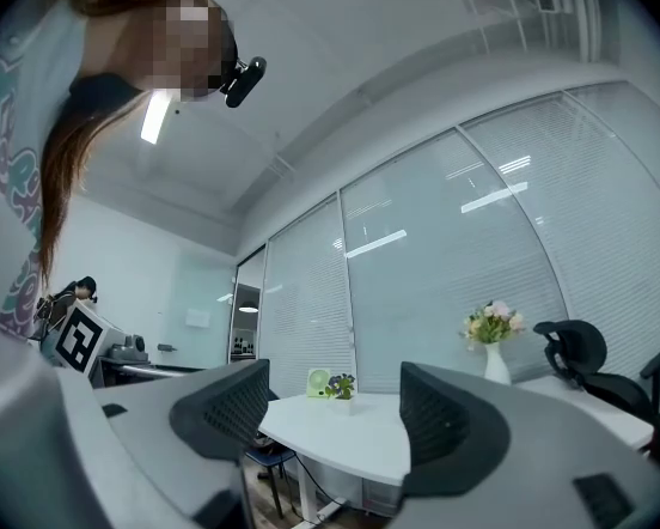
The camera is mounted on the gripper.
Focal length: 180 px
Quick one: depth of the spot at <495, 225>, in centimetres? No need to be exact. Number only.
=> 69
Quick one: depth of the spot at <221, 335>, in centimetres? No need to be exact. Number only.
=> 212
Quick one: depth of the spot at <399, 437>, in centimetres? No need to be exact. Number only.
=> 33
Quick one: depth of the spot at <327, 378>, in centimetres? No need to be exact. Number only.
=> 87
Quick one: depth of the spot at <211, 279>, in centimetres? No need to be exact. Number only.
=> 227
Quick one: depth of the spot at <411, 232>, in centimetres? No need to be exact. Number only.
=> 99
